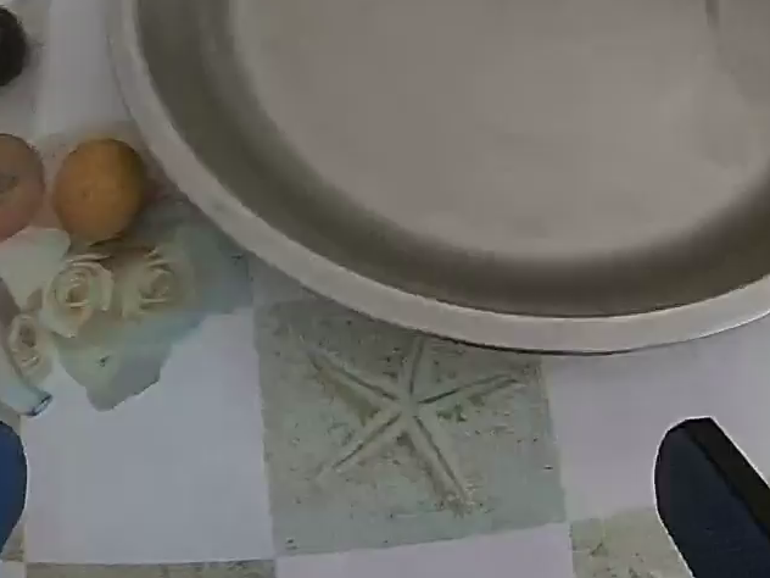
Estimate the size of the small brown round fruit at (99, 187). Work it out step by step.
Actual span: about 2.6 cm
Endpoints: (99, 139), (99, 240)
Span in pixels = 240 - 139 = 101 px
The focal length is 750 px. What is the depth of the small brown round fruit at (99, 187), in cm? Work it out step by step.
Depth = focal length * actual span / span in pixels = 750 * 2.6 / 101 = 19.3 cm
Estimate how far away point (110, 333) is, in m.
0.188
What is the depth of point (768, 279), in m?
0.135
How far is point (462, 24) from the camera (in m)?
0.209
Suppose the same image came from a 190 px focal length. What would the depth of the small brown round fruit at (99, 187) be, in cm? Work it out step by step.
Depth = focal length * actual span / span in pixels = 190 * 2.6 / 101 = 4.9 cm
